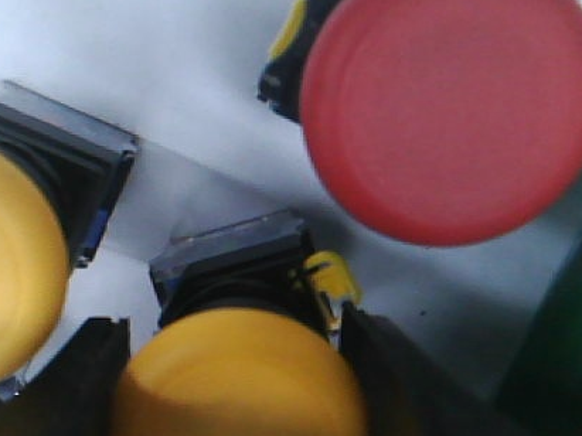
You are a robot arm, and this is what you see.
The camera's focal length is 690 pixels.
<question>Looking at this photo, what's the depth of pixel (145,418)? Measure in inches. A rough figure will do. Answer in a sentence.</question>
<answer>Measured from the camera, pixel (145,418) is 4 inches away.</answer>
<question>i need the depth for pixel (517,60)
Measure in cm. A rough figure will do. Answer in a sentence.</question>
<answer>From where the picture was taken, pixel (517,60) is about 9 centimeters away.</answer>
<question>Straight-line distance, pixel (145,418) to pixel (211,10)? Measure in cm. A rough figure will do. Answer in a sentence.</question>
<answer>The Euclidean distance from pixel (145,418) to pixel (211,10) measures 9 centimeters.</answer>
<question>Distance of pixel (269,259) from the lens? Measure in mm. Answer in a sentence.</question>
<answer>Pixel (269,259) appears at a camera distance of 143 millimeters.</answer>
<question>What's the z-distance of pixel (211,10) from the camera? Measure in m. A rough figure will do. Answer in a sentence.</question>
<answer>The depth of pixel (211,10) is 0.16 meters.</answer>
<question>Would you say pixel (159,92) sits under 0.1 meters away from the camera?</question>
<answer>No</answer>
